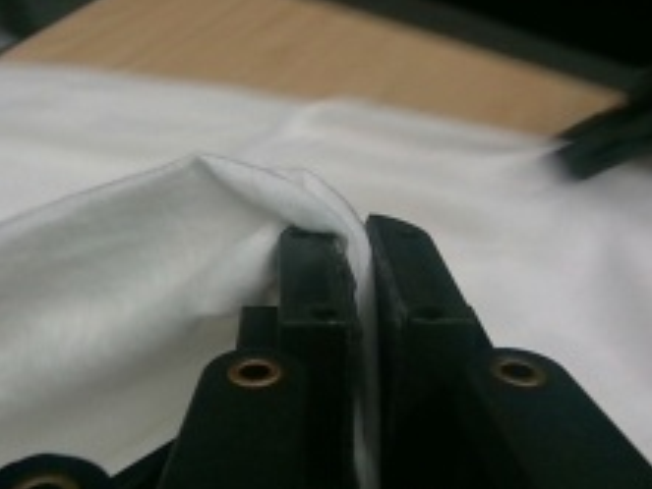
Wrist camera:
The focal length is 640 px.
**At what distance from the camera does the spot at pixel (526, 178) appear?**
Approximately 0.375 meters.

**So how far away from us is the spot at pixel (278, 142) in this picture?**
Approximately 0.406 meters.

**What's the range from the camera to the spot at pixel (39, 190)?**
Approximately 0.384 meters.

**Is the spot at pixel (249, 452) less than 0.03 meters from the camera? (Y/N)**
N.

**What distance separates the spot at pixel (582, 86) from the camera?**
Approximately 0.440 meters.

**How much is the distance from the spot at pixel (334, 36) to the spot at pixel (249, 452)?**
Approximately 0.462 meters.

